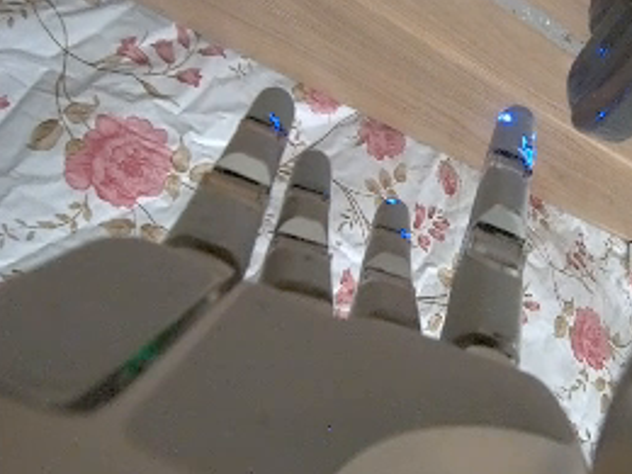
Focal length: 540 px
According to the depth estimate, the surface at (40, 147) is 20.8 in from the camera.
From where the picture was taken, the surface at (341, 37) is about 20.5 in away.
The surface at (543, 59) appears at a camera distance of 18.1 in.
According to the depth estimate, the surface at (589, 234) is 30.5 in from the camera.
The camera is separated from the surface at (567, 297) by 27.0 in.
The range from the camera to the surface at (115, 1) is 22.4 in.
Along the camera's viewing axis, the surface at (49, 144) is 20.8 in out.
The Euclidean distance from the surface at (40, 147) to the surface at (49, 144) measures 0.3 in.
